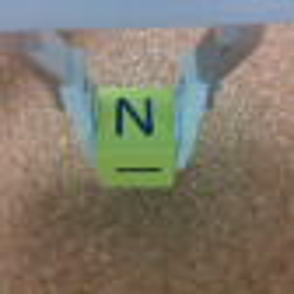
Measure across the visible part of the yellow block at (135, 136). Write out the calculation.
True size ~ 3.5 cm
Opposite edges: (96, 136), (173, 136)
Apparent size = 173 - 96 = 77 px
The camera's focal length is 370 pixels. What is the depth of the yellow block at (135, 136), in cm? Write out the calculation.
Distance from the camera = focal length * true size / apparent size = 370 * 3.5 / 77 = 16.8 cm
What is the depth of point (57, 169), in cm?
21.9
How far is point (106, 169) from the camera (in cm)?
18.3
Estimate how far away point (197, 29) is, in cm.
27.2
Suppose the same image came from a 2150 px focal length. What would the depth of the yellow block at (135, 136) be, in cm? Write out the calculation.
Distance from the camera = focal length * true size / apparent size = 2150 * 3.5 / 77 = 97.7 cm
